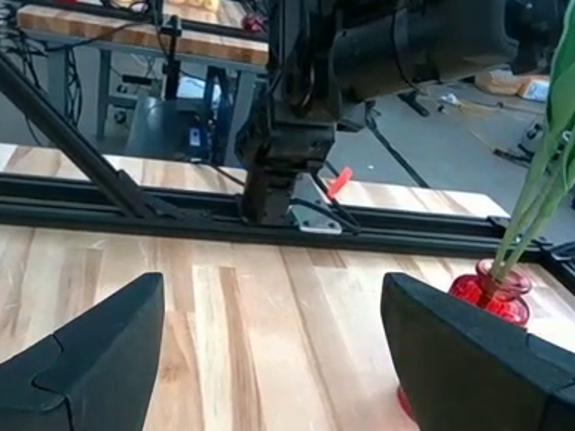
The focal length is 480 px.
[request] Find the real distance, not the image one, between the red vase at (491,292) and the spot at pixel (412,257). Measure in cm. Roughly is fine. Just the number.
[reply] 26
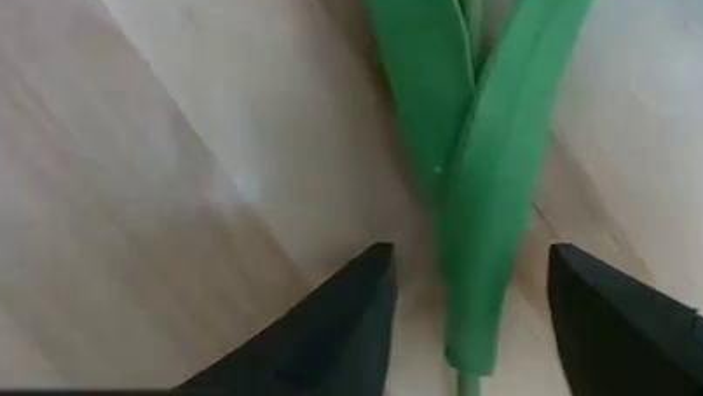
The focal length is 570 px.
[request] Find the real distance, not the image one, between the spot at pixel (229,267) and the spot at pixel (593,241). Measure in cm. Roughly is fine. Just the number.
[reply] 7
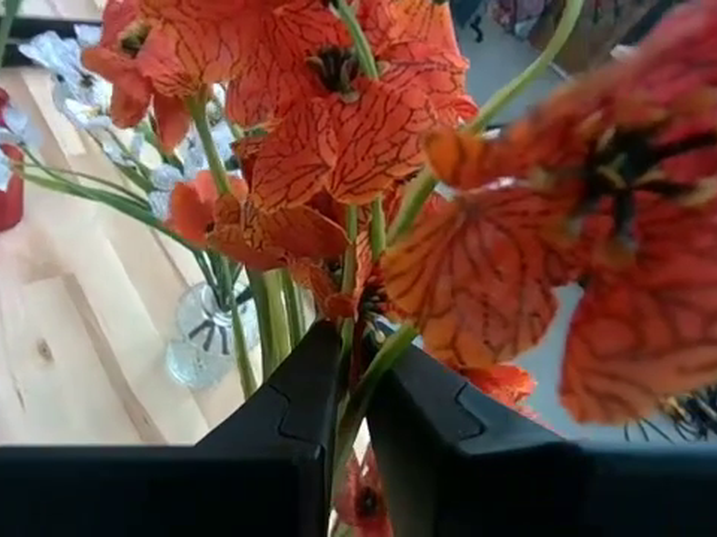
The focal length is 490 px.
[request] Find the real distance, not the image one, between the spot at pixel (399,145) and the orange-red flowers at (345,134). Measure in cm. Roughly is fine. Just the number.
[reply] 1
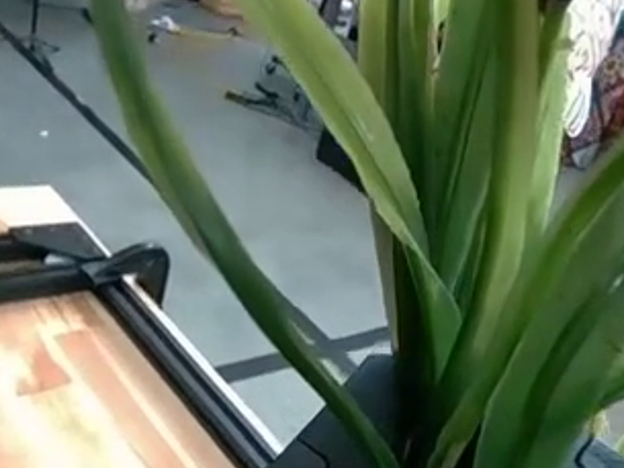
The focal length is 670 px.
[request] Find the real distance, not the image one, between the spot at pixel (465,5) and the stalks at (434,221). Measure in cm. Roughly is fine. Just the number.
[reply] 3
